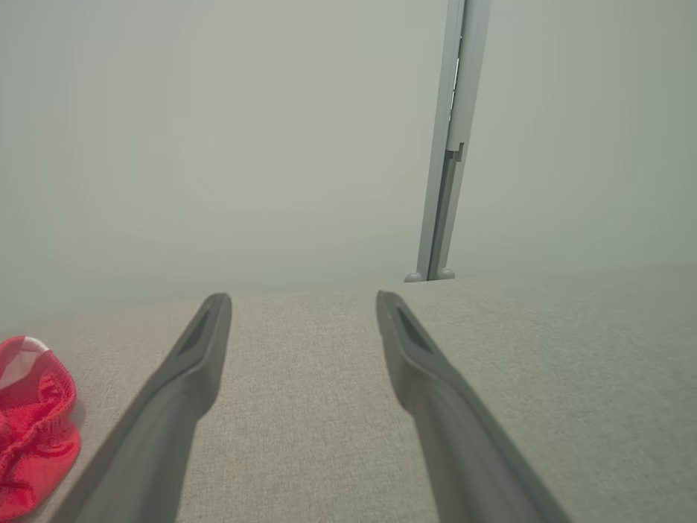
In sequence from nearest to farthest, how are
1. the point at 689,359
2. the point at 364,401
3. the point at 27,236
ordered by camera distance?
the point at 364,401
the point at 689,359
the point at 27,236

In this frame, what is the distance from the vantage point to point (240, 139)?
2.034 feet

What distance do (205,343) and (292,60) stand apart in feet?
2.058

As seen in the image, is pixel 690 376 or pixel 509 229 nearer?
pixel 690 376

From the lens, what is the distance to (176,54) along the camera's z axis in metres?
0.549

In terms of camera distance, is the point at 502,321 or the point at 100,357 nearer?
the point at 100,357

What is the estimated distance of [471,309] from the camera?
1.368ft

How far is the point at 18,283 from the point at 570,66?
1094mm

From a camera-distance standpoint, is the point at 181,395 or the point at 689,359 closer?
the point at 181,395

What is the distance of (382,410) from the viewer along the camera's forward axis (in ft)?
0.881

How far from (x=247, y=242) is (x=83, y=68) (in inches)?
14.80

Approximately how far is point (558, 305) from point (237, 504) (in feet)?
1.281

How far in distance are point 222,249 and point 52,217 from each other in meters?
0.295

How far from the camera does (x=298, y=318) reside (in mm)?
387

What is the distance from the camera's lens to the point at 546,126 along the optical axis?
75.1 cm

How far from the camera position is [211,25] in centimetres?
54.9

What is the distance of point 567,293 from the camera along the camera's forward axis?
464 millimetres

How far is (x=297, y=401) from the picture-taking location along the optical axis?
0.271m

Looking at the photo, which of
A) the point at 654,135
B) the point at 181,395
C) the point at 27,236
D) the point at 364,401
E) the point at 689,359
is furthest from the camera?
the point at 654,135

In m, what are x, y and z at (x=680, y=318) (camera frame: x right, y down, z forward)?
(0.361, 0.062, 0.419)

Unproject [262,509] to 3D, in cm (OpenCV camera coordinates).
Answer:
(-4.9, 14.3, 19.7)

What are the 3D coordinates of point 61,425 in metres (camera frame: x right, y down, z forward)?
(-0.193, 0.111, 0.218)

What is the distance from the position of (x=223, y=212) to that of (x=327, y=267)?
0.232 meters
